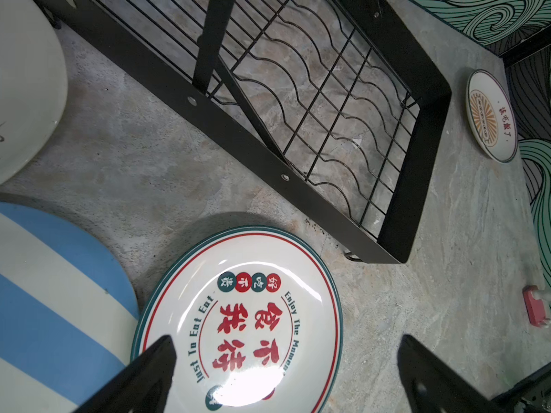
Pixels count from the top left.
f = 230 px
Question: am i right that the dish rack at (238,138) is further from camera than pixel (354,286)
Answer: nope

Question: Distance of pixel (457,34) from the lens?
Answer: 52.4 cm

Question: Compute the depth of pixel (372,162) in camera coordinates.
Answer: 33.1 cm

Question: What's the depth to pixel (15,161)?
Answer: 17.3 cm

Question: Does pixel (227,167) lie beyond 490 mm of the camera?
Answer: nope

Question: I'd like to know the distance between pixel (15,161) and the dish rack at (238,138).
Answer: 15.6 cm

